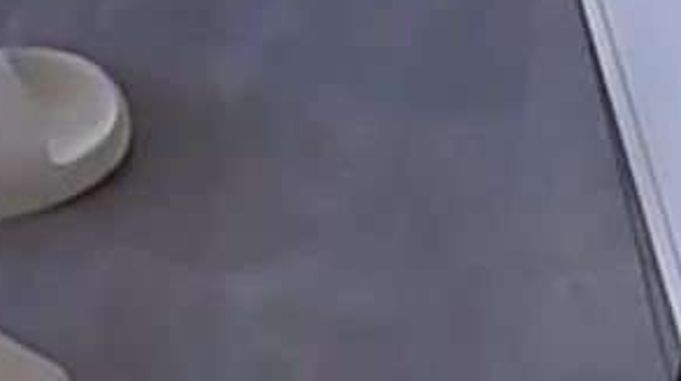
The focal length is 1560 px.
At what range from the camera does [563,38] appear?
1025 mm

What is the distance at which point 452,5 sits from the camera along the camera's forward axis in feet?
3.402

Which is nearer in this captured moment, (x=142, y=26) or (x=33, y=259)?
(x=33, y=259)

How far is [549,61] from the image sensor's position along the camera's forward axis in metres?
1.015

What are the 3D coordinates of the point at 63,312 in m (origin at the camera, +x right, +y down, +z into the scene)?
(-0.144, 0.064, 0.820)

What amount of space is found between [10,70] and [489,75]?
11.99 inches

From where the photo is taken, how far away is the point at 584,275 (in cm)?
87.9

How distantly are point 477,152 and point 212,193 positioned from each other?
0.548 ft

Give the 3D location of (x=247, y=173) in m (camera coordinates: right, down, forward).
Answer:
(-0.055, -0.010, 0.923)

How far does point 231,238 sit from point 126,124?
0.093 metres

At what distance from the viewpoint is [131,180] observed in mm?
899

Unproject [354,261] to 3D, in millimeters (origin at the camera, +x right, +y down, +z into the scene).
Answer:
(8, 40, 889)

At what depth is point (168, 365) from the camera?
81.6cm

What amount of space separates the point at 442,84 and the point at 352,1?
0.083 meters

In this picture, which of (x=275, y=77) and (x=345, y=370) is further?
(x=275, y=77)

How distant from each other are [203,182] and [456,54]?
0.668 feet

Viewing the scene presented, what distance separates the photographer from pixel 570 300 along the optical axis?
86.7cm

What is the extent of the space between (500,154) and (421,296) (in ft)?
0.407

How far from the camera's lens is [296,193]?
0.916 metres

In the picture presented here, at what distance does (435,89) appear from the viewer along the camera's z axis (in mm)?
993
